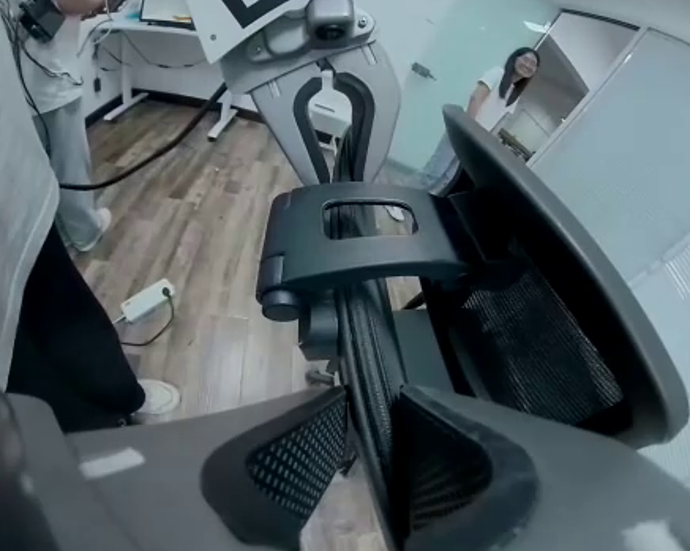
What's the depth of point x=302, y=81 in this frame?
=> About 13.0cm
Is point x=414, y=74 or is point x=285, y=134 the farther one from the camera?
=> Point x=414, y=74
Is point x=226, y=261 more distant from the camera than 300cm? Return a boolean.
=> False
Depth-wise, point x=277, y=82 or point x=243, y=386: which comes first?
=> Point x=277, y=82
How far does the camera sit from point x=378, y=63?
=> About 12.6cm
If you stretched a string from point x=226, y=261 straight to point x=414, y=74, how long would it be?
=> About 217.5cm
